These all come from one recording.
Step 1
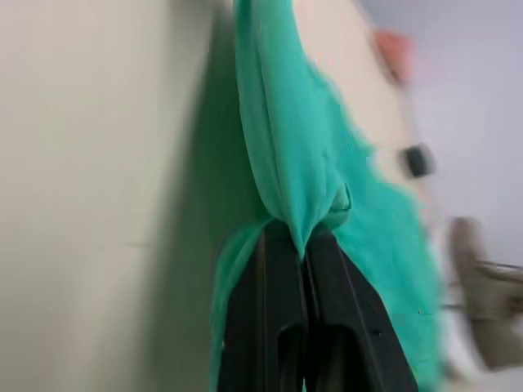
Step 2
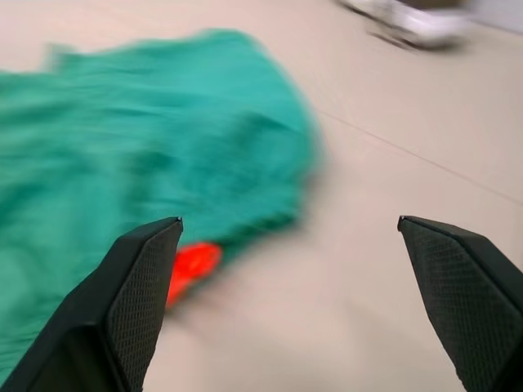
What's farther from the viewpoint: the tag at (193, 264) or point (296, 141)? Point (296, 141).
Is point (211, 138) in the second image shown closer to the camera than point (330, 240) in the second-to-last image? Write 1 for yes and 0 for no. 0
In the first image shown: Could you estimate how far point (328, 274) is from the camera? 6.8 cm.
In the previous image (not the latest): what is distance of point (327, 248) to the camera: 7.5 cm.
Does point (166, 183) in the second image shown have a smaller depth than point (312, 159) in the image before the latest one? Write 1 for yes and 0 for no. 0
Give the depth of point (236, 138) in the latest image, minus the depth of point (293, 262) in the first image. 17.9 cm.
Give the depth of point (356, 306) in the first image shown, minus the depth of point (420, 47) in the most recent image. -39.8 cm.
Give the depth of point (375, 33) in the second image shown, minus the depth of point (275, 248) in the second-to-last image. 40.9 cm.
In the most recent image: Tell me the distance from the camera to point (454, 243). 7.5 cm.
